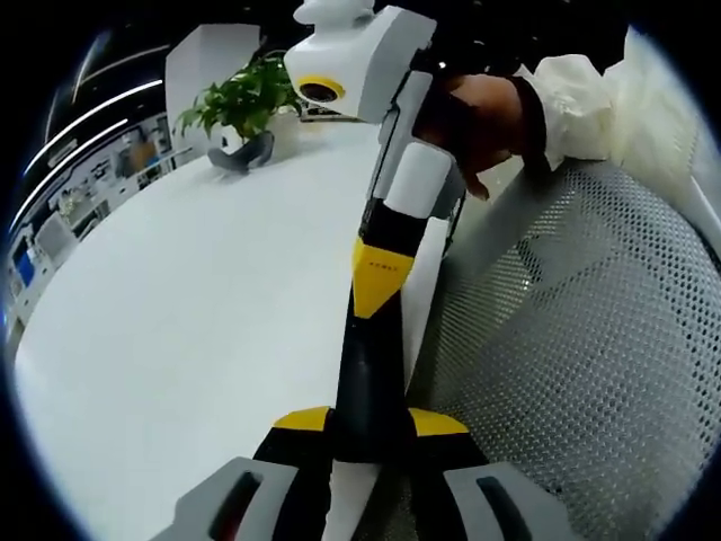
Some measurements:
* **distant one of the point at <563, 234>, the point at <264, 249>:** The point at <264, 249>.
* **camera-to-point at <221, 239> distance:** 251 mm.
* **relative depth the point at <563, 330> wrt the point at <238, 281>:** -109 mm.
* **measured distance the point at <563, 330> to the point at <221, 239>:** 340 mm.
